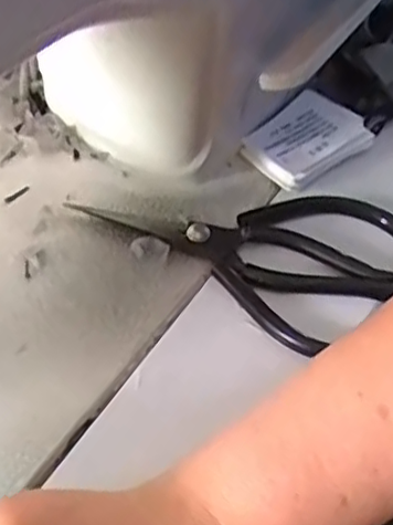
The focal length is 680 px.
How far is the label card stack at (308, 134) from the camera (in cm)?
40.4
